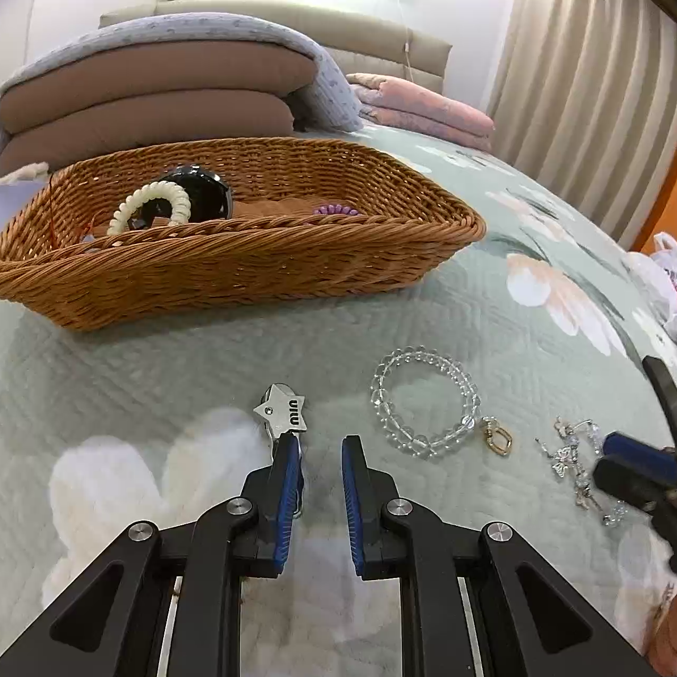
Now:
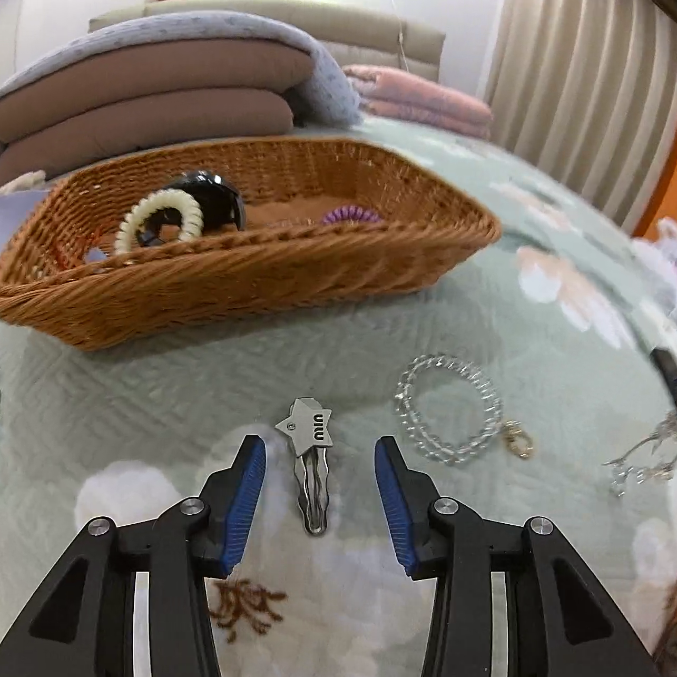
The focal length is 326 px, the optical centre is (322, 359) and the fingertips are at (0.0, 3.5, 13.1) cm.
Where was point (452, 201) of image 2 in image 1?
[438, 201]
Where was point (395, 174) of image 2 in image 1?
[385, 176]
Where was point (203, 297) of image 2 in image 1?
[186, 283]
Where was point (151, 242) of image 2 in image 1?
[140, 229]
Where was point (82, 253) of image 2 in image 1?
[77, 240]
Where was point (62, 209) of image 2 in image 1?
[61, 198]
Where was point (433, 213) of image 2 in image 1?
[420, 213]
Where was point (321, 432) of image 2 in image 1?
[296, 418]
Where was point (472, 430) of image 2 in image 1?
[448, 424]
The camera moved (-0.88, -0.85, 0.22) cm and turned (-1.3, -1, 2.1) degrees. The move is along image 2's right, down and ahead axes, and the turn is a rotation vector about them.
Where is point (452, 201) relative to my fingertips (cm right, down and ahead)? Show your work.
Match in image 1: (438, 201)
Lens distortion: too large to triangulate
Estimated depth ≈ 19.4 cm
Right of the camera ≈ 9.0 cm
Down from the camera ≈ -11.0 cm
From the fingertips = (right, down, depth) − fingertips = (9.0, -11.0, 19.4) − (0.0, 3.5, 13.1) = (9.0, -14.5, 6.3) cm
Between the fingers? no
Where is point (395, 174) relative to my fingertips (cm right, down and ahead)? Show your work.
Match in image 1: (385, 176)
Lens distortion: too large to triangulate
Estimated depth ≈ 23.7 cm
Right of the camera ≈ 6.1 cm
Down from the camera ≈ -15.5 cm
From the fingertips = (right, down, depth) − fingertips = (6.1, -15.5, 23.7) − (0.0, 3.5, 13.1) = (6.1, -19.0, 10.6) cm
Between the fingers? no
